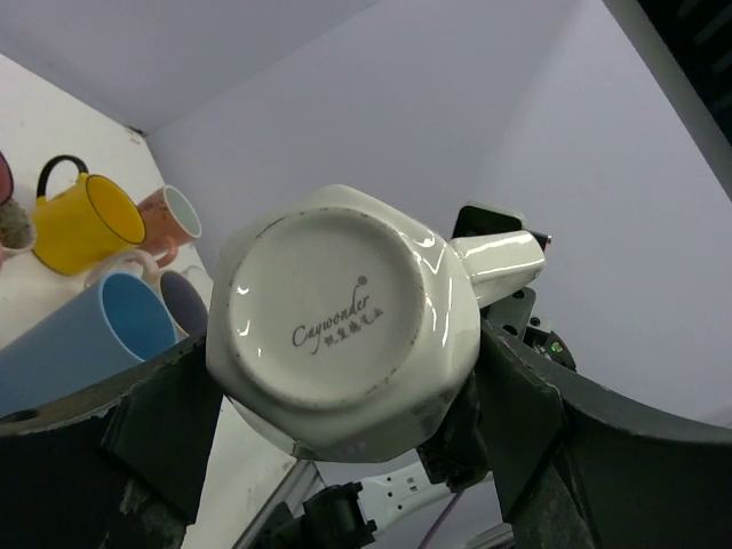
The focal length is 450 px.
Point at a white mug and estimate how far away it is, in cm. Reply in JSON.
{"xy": [344, 337], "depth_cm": 10.8}
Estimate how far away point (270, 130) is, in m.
0.926
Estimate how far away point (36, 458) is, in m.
0.066
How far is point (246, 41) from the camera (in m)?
0.829
